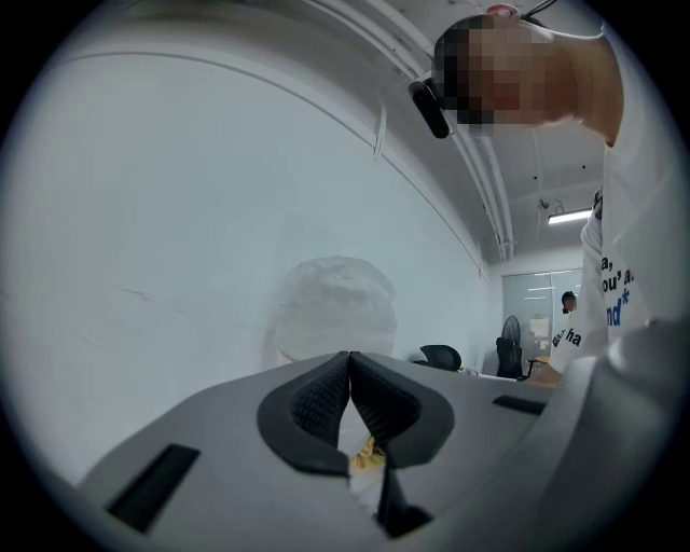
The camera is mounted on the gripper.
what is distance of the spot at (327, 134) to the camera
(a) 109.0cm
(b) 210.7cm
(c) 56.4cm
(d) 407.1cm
(c) 56.4cm

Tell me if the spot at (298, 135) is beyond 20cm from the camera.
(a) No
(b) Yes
(b) Yes

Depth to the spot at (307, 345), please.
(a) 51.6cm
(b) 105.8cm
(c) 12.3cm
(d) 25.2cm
(d) 25.2cm

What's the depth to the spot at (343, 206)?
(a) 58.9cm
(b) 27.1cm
(a) 58.9cm

